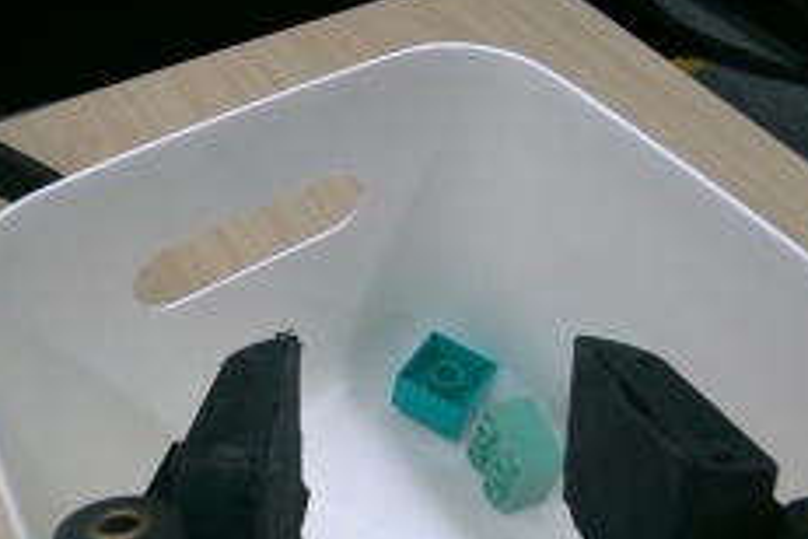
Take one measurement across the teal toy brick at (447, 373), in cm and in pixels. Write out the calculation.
Physical size ≈ 3.6 cm
Edge pixels: (420, 422), (463, 346)
Size in pixels = √((463 - 420)² + (422 - 346)²) = 87 px
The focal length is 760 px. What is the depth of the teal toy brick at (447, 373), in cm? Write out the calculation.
Depth = focal length × physical size / size in pixels = 760 × 3.6 / 87 = 31.4 cm
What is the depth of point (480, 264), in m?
0.29
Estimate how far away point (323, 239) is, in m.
0.27
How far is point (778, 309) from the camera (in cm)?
19.7
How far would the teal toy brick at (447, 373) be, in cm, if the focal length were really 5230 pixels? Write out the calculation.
Depth = focal length × physical size / size in pixels = 5230 × 3.6 / 87 = 216.4 cm
